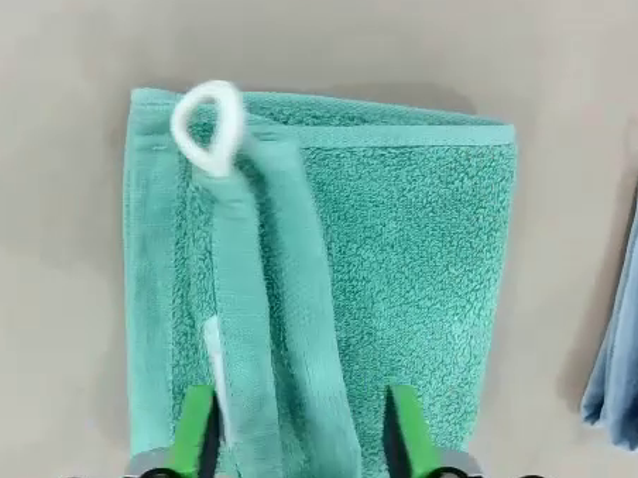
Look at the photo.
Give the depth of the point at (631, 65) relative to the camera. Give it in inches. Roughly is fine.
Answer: 9 inches
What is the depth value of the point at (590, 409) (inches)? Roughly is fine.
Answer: 11 inches
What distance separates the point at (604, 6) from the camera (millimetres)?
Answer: 216 millimetres
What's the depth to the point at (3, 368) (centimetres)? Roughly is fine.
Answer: 19 centimetres
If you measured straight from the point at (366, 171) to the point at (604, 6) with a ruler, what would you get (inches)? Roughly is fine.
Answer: 7 inches
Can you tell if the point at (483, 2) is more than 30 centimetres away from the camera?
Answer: no
